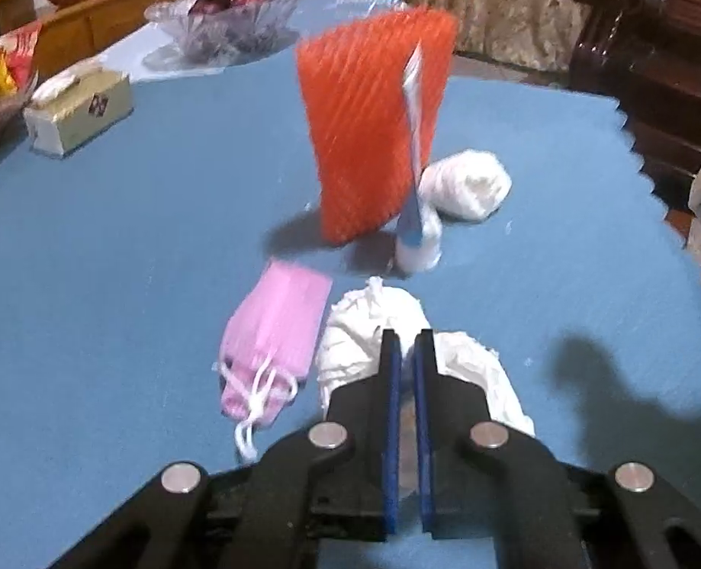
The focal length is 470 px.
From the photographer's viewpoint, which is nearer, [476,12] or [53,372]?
[53,372]

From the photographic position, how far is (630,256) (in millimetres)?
287

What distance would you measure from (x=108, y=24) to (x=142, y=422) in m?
1.327

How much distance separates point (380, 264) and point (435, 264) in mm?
35

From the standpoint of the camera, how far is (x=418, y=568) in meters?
0.166

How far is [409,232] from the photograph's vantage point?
0.267 m

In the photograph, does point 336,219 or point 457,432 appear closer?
point 457,432

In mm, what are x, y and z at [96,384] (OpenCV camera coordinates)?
(-147, 61, 239)

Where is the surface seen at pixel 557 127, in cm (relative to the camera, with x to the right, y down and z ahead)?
(20.6, -15.5, 41.7)

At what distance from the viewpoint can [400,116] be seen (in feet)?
0.814

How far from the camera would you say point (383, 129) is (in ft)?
0.811

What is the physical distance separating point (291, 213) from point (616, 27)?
4.065 ft

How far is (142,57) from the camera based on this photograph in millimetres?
687

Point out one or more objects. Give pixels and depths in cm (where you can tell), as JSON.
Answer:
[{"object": "orange foam net", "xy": [376, 128]}, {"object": "pink face mask", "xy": [273, 334], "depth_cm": 22.8}, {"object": "white wad", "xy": [471, 185], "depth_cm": 30.3}, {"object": "tube", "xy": [414, 159], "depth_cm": 22.3}, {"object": "glass fruit bowl", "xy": [227, 17]}, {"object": "tissue box", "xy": [78, 109], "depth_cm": 42.8}]

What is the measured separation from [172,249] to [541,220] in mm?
268

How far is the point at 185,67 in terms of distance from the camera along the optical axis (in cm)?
61.9

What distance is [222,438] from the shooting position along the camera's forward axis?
8.51 inches

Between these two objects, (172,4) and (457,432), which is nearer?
(457,432)
